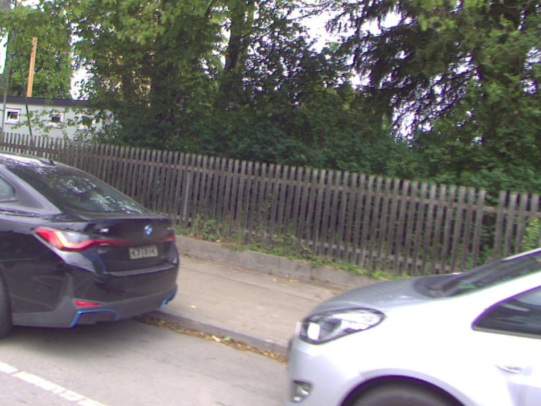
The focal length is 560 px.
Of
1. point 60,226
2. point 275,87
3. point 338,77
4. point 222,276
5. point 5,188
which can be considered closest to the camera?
point 60,226

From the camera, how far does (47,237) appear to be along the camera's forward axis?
13.4 feet

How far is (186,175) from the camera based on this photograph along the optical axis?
8.62 m

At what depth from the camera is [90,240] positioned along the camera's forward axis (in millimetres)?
4126

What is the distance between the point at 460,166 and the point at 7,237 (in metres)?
6.93

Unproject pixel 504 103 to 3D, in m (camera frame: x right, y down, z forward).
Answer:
(2.94, -1.24, 7.82)

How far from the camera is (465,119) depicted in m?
7.65

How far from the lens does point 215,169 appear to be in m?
8.84

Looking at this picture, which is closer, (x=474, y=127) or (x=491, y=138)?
(x=474, y=127)

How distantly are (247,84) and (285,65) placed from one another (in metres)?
1.66

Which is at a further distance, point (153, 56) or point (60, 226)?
point (153, 56)

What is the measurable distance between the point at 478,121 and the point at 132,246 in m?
5.28

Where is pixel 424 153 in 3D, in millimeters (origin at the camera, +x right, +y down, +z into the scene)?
(2406, -776, 9604)

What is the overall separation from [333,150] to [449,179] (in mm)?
1560

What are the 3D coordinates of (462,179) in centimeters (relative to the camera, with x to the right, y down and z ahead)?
(249, -31, 802)

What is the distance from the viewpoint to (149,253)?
4.85 meters

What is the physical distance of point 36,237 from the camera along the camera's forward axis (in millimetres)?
3907

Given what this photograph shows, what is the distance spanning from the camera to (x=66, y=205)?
13.8 feet

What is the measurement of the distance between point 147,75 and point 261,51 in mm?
2307

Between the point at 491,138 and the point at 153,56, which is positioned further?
the point at 153,56

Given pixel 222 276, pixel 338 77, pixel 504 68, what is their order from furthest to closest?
1. pixel 338 77
2. pixel 504 68
3. pixel 222 276

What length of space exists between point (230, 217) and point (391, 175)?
7.54ft

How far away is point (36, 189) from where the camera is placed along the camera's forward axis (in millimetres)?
4219
